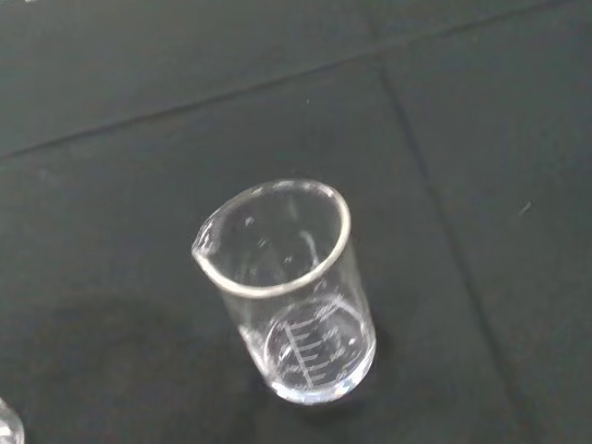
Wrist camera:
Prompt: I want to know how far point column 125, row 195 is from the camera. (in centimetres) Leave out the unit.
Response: 49.0

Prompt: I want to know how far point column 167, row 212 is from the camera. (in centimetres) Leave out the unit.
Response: 46.6

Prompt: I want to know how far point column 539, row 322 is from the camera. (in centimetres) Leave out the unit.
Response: 34.0

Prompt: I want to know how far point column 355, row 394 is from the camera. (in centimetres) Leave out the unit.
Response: 33.5

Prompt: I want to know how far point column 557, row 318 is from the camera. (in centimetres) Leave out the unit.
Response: 34.0

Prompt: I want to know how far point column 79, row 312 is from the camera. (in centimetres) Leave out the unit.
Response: 42.0

